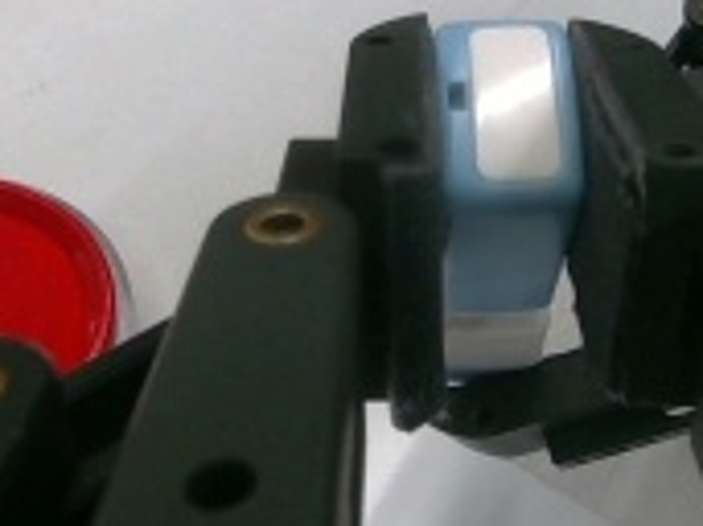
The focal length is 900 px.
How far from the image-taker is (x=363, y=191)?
3.36 inches

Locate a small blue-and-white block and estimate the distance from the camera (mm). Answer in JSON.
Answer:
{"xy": [507, 170], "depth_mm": 98}

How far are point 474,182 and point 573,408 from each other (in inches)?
1.91

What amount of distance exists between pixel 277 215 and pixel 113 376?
0.067ft

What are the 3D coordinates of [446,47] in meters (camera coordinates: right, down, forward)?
(0.012, -0.026, 0.106)

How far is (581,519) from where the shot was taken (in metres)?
0.19

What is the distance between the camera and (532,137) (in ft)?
0.32

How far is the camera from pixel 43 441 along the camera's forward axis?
6.4 cm

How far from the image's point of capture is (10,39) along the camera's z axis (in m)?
0.26

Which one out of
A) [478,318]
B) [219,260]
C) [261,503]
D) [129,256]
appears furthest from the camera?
[129,256]

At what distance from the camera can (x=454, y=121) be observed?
101 millimetres

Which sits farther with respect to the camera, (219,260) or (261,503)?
(219,260)

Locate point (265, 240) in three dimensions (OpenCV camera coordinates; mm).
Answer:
(-7, -2, 78)

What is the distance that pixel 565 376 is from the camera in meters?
0.13

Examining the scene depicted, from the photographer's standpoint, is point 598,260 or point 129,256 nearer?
point 598,260

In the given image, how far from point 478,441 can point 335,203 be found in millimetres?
66

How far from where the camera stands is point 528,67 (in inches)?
4.04
